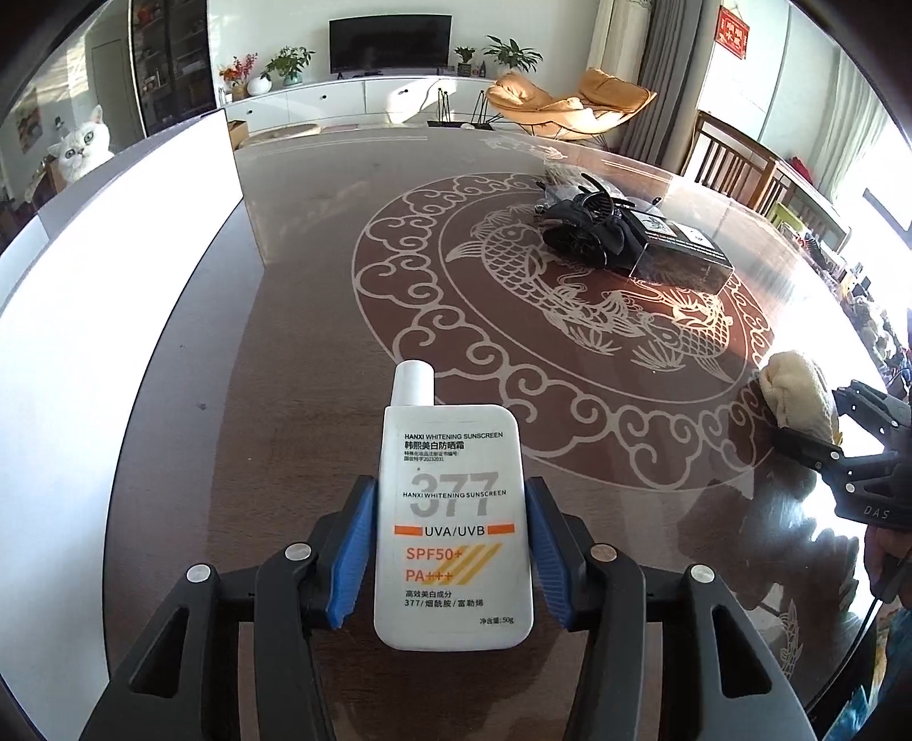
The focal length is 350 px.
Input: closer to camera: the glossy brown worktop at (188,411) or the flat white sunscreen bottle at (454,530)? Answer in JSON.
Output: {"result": "flat white sunscreen bottle"}
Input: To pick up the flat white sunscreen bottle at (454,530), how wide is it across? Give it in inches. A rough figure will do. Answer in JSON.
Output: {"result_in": 2}
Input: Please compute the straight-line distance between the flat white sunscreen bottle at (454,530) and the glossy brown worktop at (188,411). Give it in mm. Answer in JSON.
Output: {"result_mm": 139}
